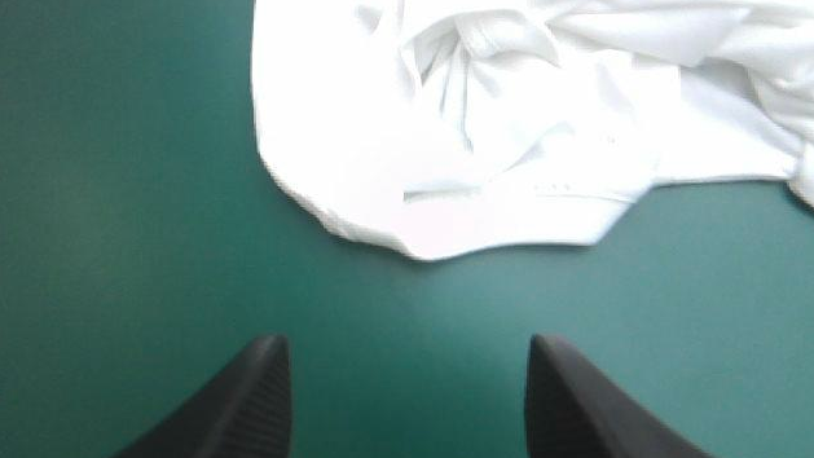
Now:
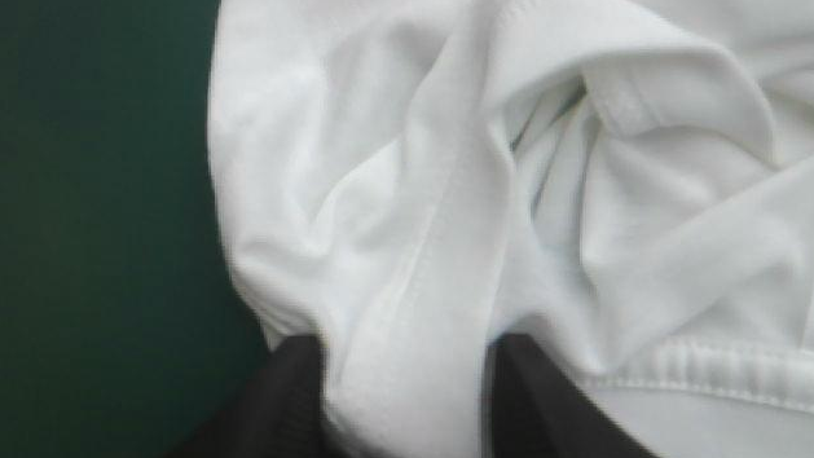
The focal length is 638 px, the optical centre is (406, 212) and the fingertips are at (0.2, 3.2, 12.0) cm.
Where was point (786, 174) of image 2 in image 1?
[567, 73]
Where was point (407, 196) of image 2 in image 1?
[365, 102]
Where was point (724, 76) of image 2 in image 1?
[524, 21]
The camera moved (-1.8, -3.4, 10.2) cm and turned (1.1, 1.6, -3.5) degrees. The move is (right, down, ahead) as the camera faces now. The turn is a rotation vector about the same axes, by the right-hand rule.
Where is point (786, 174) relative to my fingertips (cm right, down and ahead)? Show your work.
Match in image 1: (567, 73)
Lens distortion: small
Corrected for the turn = (567, 73) rotated by (-1.1, -1.6, 3.5) degrees = (555, 96)
Shift in x = 555 - 786 = -231 px
Pixels from centre = 555 - 406 = 149 px
Depth = (focal length · move right - pixels from centre · move ahead) / shift = (638 · (-1.8) - 149 · 10.2) / (-231) = (-1148.4 - 1519.8) / (-231) = -2668.2 / (-231) = 11.6 cm
Right of the camera = (x - centre x) · depth / focal length = (786 - 406) · 11.6 / 638 = 6.9 cm
Down from the camera = (y - centre y) · depth / focal length = (174 - 212) · 11.6 / 638 = -0.7 cm
Offset = (right, down, depth) - fingertips = (6.9, -0.7, 11.6) - (0.2, 3.2, 12.0) = (6.7, -3.9, -0.4) cm
Between the fingers? no
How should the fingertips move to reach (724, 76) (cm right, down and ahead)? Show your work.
Match in image 1: (524, 21)
Lens distortion: small
Corrected for the turn = (524, 21) rotated by (-1.1, -1.6, 3.5) degrees = (516, 42)
Shift in x = 516 - 724 = -208 px
Pixels from centre = 516 - 406 = 110 px
Depth = (focal length · move right - pixels from centre · move ahead) / shift = (638 · (-1.8) - 110 · 10.2) / (-208) = (-1148.4 - 1122) / (-208) = -2270.4 / (-208) = 10.9 cm
Right of the camera = (x - centre x) · depth / focal length = (724 - 406) · 10.9 / 638 = 5.4 cm
Down from the camera = (y - centre y) · depth / focal length = (76 - 212) · 10.9 / 638 = -2.3 cm
Offset = (right, down, depth) - fingertips = (5.4, -2.3, 10.9) - (0.2, 3.2, 12.0) = (5.2, -5.5, -1.1) cm
Between the fingers? no
